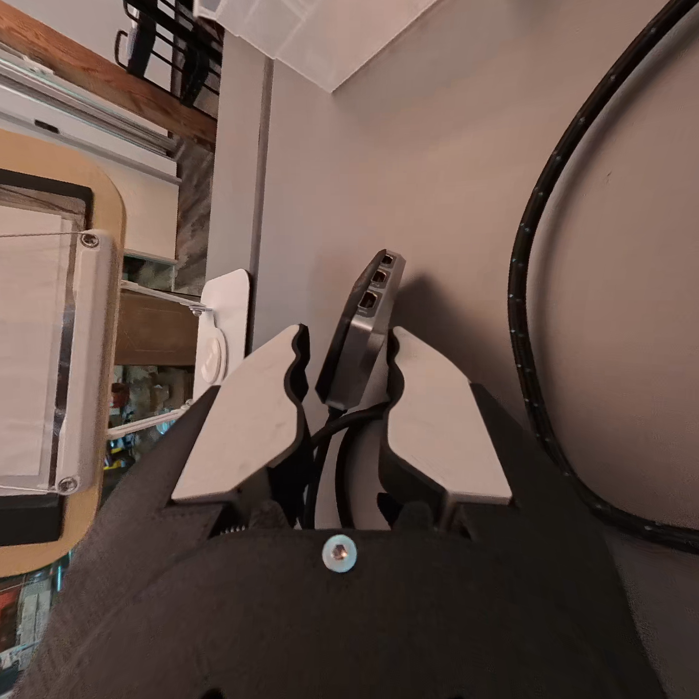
- the point at (547, 398) observed depth: 124 millimetres
- range to the point at (430, 39): 178 millimetres
- depth to the point at (360, 156): 217 millimetres
- distance from the point at (360, 156) to the point at (101, 413): 291 millimetres
- extra camera distance the point at (101, 413) compared to the point at (667, 181): 140 millimetres
- the point at (94, 145) distance to camera: 2921 millimetres
